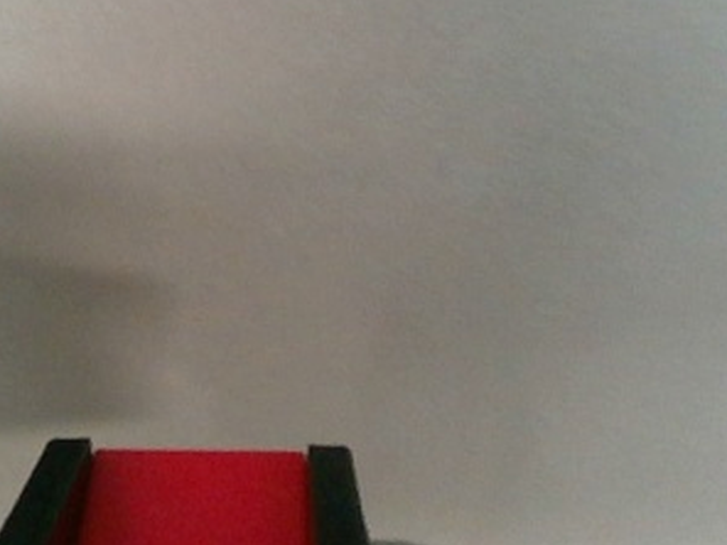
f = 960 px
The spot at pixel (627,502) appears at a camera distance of 24.9 cm.
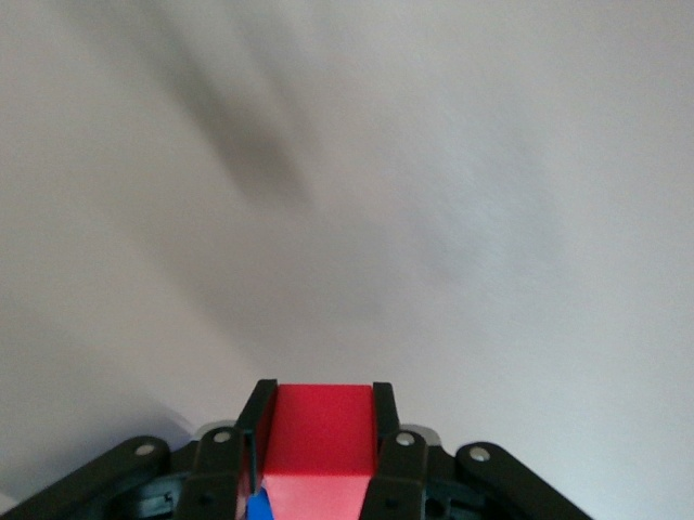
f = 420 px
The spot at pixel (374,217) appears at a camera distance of 24.4 cm.
